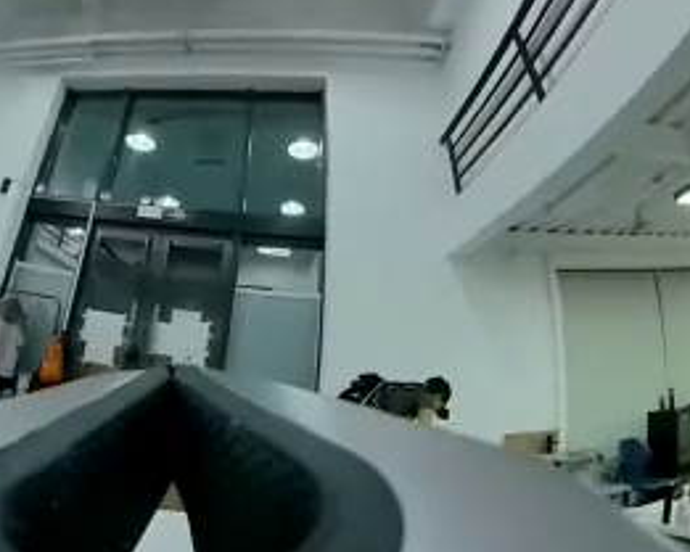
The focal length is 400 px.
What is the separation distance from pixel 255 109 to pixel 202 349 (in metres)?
3.049

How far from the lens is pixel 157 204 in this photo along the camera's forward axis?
418.4cm

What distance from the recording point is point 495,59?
3.418m

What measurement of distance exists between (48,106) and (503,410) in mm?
6293

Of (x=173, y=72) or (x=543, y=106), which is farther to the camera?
(x=173, y=72)

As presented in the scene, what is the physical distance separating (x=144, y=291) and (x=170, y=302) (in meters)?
0.320

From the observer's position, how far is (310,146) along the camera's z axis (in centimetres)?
478.1

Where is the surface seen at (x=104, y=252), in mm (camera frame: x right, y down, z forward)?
(-2627, -168, 3934)

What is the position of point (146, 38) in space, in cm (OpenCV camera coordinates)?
(-227.3, -292.3, 389.7)

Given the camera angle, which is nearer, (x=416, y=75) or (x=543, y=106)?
(x=543, y=106)

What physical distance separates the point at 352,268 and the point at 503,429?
83.88 inches

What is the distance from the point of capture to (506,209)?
330.6 centimetres

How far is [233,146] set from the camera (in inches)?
181.00

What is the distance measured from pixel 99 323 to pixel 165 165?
207.8 cm

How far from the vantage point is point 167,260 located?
13.382 ft

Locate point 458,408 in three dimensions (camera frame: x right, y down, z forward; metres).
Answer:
(1.087, 1.228, 4.032)

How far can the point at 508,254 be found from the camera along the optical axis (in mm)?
4510

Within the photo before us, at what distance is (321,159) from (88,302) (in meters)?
3.182

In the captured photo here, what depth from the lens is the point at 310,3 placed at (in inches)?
189.53

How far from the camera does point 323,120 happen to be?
4.781m

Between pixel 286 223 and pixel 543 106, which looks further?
pixel 286 223
